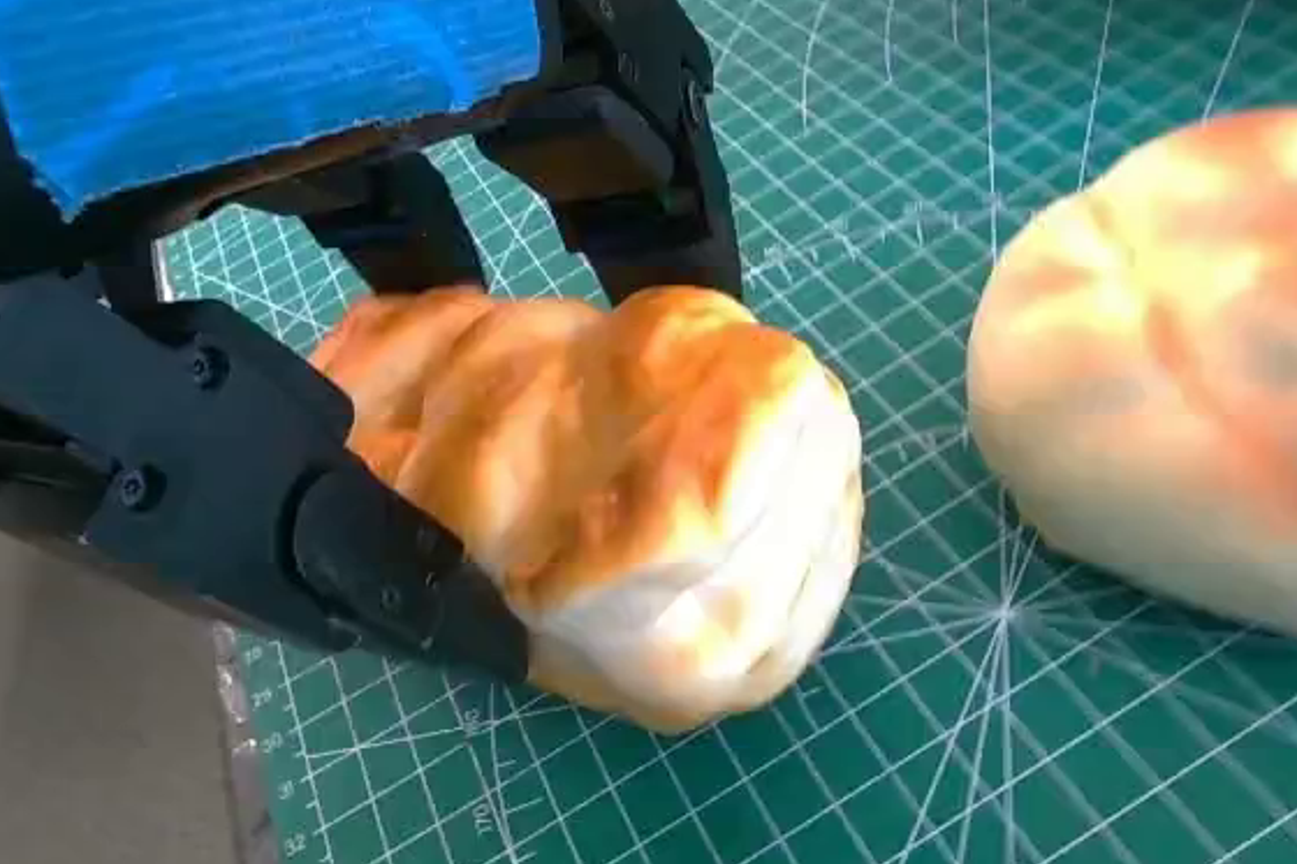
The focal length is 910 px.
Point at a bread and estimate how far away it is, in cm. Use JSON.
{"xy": [645, 462], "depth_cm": 11.9}
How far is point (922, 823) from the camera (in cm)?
12.8
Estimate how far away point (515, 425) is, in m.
0.128
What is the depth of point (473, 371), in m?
0.137
